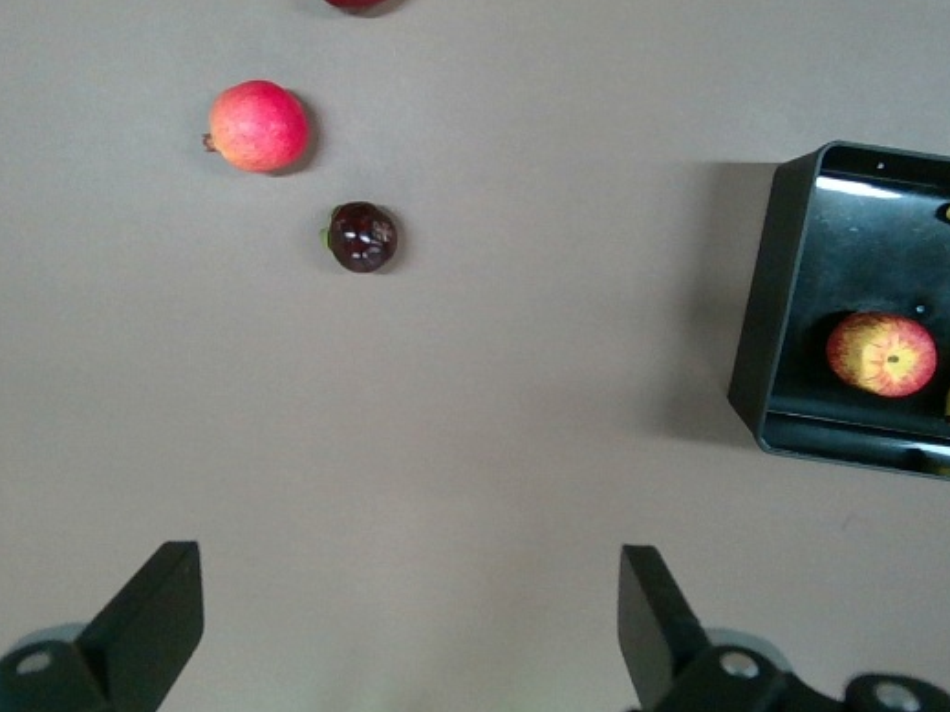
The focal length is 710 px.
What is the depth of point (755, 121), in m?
0.61
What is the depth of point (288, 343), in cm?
66.3
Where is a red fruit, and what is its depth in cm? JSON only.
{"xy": [259, 130], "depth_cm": 57.1}
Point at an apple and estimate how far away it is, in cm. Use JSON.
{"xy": [881, 352], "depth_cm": 56.7}
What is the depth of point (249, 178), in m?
0.64
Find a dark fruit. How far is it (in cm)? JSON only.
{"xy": [361, 237], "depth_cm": 59.3}
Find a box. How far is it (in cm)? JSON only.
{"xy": [857, 233], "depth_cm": 62.0}
